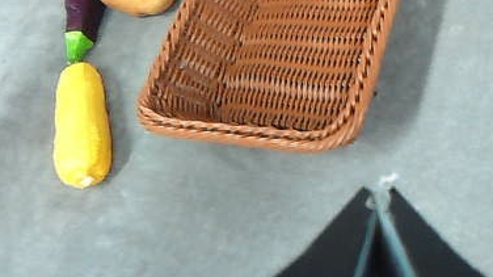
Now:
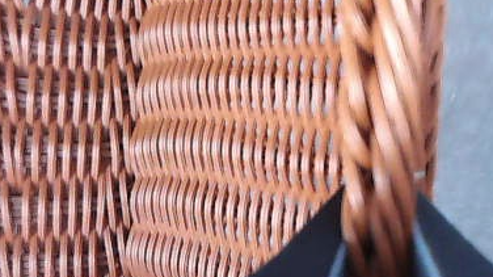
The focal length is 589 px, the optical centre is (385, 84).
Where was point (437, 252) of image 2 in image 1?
on the gripper
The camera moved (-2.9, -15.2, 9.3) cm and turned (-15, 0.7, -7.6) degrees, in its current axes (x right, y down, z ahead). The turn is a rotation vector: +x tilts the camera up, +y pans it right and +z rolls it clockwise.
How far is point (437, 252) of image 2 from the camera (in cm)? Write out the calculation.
In image 1: it moves with the camera, so can't triangulate
Estimated depth ≈ 9.8 cm
